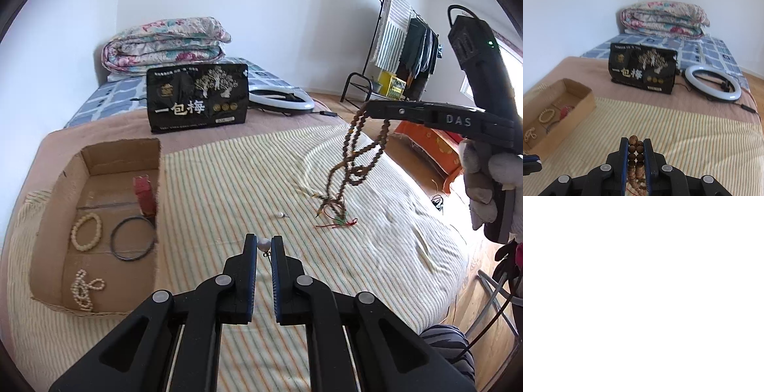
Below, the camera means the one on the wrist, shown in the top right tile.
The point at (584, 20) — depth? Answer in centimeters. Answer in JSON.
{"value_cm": 73.2}
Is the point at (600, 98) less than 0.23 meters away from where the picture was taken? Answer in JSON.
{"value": false}
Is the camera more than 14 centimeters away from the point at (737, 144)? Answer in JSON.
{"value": true}
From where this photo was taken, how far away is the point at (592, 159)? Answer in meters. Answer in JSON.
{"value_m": 0.272}
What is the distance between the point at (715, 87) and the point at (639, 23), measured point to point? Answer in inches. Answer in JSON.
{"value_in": 34.3}
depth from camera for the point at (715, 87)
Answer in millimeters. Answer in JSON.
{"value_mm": 490}
